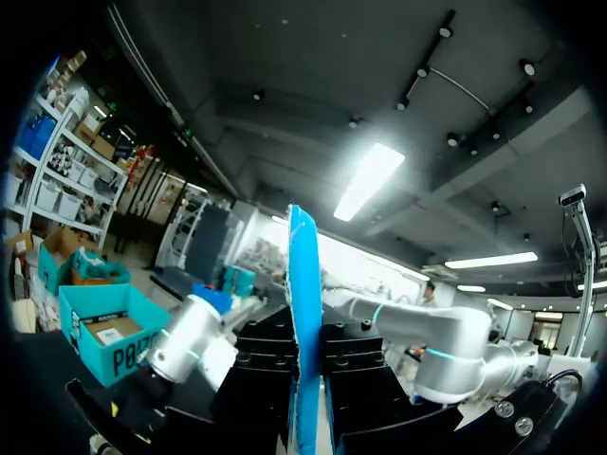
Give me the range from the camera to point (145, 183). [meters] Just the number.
3.029
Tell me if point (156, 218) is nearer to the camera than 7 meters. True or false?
true
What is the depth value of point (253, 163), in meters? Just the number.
3.793
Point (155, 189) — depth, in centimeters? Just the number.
326.9
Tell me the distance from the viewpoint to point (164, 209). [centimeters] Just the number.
357.4
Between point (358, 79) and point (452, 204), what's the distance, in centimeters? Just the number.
200.1
